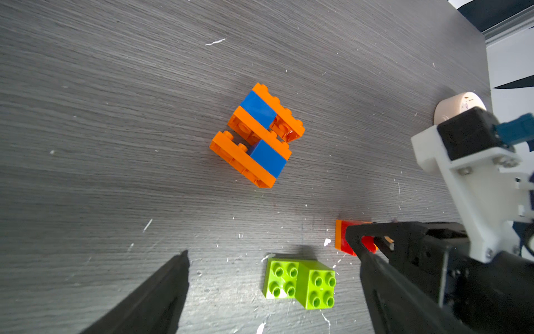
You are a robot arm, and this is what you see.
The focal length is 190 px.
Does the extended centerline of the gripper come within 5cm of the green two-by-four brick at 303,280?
No.
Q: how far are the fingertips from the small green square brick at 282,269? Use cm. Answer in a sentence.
From the end effector fingertips to the small green square brick at 282,269 it is 9.8cm.
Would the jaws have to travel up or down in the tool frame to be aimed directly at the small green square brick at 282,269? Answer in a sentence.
In the end effector's frame, the vertical direction toward the small green square brick at 282,269 is down.
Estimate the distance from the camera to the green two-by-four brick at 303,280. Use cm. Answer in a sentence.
From the lens, the green two-by-four brick at 303,280 is about 18.0cm away.
